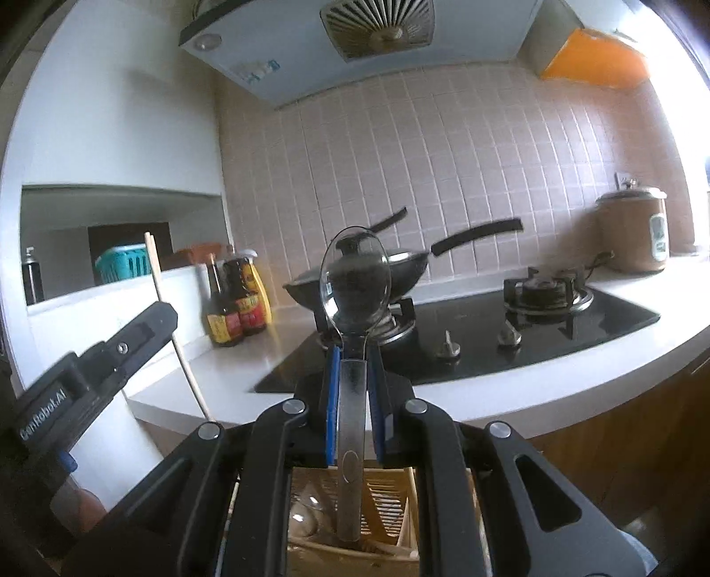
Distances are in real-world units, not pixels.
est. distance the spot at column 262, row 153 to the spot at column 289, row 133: 0.121 metres
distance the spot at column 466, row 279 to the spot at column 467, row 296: 0.089 metres
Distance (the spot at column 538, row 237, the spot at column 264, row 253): 0.921 metres
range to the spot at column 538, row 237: 0.708 metres
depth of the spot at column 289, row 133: 0.814 metres
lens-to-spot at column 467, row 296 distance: 0.695 metres
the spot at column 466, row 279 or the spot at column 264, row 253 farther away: The spot at column 264, row 253
